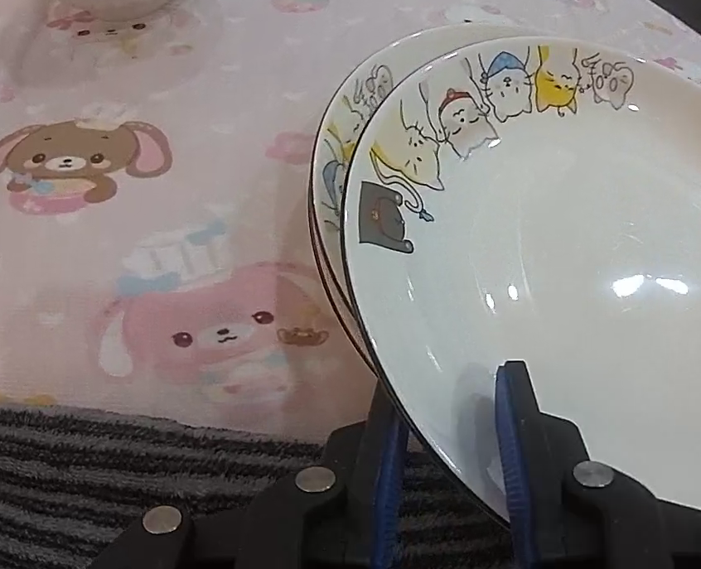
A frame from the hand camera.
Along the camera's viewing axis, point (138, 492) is 12.8 centimeters out.
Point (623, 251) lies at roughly 16.5 centimeters from the camera.
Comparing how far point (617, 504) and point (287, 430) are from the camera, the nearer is point (617, 504).
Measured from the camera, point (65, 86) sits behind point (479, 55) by 4.5 centimeters.
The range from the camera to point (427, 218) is 15.0 centimeters.
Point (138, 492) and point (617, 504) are 12.2 centimeters apart.
